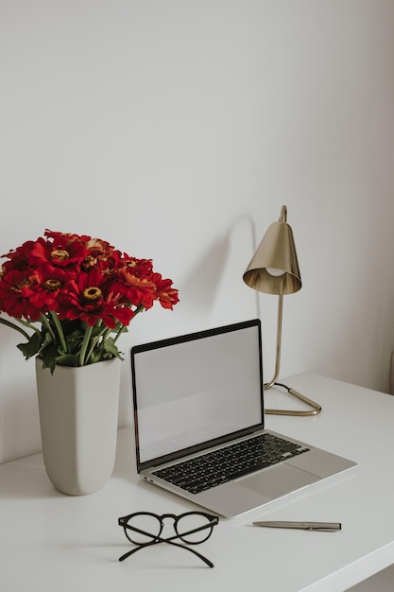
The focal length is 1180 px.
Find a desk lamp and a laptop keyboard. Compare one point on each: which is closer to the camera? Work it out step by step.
Desk lamp: at (279, 283), depth ~ 224.1 cm
Laptop keyboard: at (229, 461), depth ~ 193.5 cm
Depths: 193.5 < 224.1
Closer to the camera: laptop keyboard
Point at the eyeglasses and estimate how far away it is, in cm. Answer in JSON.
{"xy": [155, 526], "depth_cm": 174.0}
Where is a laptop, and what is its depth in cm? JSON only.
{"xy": [215, 423], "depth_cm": 201.3}
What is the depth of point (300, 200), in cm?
237.0
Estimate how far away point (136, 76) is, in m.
2.02
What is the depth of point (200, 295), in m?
2.21
